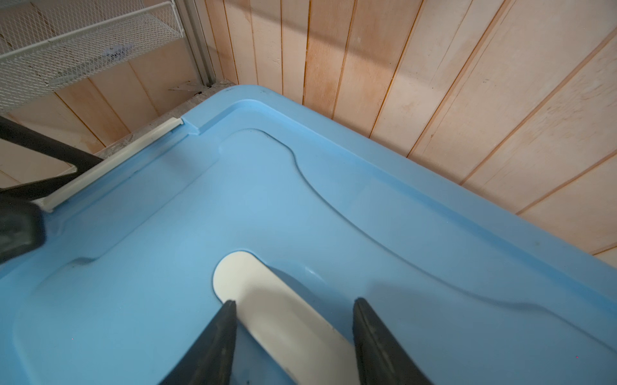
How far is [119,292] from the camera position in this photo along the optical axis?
0.102 meters

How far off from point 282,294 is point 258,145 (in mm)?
96

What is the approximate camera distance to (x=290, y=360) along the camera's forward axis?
3.41 inches

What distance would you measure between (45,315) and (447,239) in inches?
7.78

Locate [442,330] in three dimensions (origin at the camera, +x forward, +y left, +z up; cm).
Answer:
(9.5, -6.6, -5.9)

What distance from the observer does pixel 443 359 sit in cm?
8.9

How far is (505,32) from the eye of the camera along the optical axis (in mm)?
195

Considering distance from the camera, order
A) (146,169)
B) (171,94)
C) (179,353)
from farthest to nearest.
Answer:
1. (171,94)
2. (146,169)
3. (179,353)

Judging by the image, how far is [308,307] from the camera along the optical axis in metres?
0.097

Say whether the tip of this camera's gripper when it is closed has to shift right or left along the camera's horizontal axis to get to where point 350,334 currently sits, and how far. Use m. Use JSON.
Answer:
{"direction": "right", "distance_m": 0.026}

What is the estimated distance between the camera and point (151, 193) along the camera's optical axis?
0.135 metres

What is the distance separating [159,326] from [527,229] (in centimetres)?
18.7

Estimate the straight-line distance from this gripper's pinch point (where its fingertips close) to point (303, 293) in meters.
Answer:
0.010

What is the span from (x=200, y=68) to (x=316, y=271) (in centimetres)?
56.1

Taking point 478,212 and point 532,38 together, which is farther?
point 532,38

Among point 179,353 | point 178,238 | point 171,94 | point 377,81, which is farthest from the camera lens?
point 171,94

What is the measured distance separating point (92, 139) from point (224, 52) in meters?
0.320

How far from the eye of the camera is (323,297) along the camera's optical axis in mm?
101

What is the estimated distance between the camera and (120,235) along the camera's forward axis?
0.118 metres

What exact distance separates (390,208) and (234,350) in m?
0.105

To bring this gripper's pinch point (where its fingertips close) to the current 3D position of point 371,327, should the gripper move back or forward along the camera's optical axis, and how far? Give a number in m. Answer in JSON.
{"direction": "back", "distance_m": 0.020}

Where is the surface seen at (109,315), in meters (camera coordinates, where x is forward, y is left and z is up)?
(0.097, 0.082, -0.054)

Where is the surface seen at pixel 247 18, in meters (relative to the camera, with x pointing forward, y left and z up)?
(0.373, 0.078, 0.276)

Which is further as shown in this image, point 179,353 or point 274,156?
point 274,156

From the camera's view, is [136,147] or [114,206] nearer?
[114,206]

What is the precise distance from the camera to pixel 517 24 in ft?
0.617

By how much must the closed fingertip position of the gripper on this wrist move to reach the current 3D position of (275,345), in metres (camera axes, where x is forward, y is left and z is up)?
(-0.005, 0.006, -0.010)
